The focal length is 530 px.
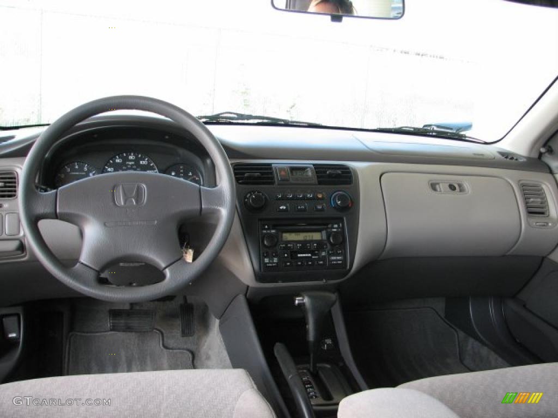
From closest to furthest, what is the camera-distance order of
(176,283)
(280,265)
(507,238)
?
(176,283)
(280,265)
(507,238)

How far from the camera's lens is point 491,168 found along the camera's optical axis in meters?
2.54

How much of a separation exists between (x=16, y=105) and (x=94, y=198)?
92 cm

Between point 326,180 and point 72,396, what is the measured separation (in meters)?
1.22

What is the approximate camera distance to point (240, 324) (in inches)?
87.2

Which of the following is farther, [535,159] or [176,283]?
[535,159]

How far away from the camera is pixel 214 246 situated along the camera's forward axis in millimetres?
1654

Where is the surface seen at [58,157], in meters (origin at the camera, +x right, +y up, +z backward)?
(-0.78, 0.18, -1.90)

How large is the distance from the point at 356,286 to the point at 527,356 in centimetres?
105

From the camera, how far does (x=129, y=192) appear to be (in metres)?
1.67

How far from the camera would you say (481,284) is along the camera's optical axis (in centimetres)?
268

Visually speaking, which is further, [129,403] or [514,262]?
[514,262]

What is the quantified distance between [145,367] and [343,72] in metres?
1.74

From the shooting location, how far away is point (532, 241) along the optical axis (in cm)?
250

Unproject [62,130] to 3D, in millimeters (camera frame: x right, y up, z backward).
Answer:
(-661, 241, -1629)

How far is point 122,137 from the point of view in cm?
197

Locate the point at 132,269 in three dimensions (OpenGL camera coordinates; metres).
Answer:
(-0.53, -0.22, -1.93)

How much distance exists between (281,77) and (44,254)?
1417mm

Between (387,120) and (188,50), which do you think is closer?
(188,50)

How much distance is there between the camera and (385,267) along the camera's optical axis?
2.41 m

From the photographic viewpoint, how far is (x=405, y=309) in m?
2.89

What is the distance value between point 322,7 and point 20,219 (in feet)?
4.44

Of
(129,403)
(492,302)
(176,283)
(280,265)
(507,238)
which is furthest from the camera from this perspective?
(492,302)
